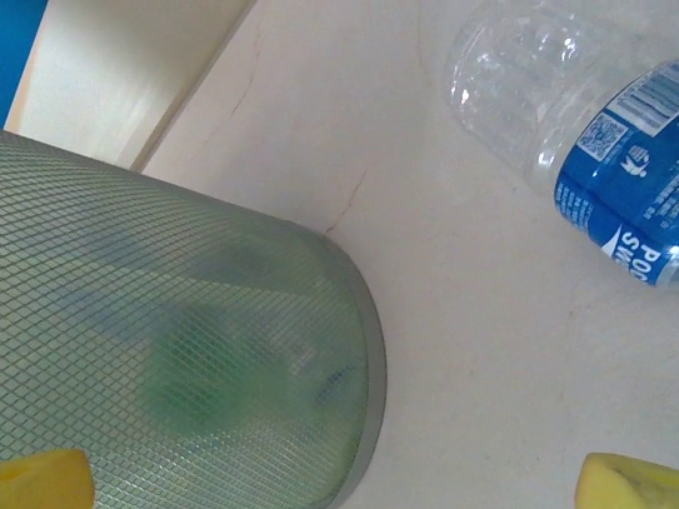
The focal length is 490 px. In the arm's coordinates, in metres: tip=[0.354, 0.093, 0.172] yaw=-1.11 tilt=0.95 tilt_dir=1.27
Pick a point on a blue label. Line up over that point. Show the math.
Blue label: pixel (643, 186)
Going straight down, the gripper lands at: (601, 415)
Gap right in the image: about 0.035 m
Gap up in the image: about 0.074 m
Image right, in the arm's axes = (cos(yaw), sin(yaw)) = (cos(-1.11), sin(-1.11)) = (0.445, -0.896)
Image up, in the arm's axes = (-sin(yaw), cos(yaw)) = (0.896, 0.445)
Move = gap right * image right + gap up * image up = 0.035 * (0.445, -0.896) + 0.074 * (0.896, 0.445) = (0.082, 0.002) m
Target = tip + move = (0.354, 0.093) + (0.082, 0.002) = (0.436, 0.095) m
Distance to move = sqrt(0.082^2 + 0.002^2) = 0.082 m
Lined up before moving (within 0.02 m)? 0.082 >= 0.02, so no
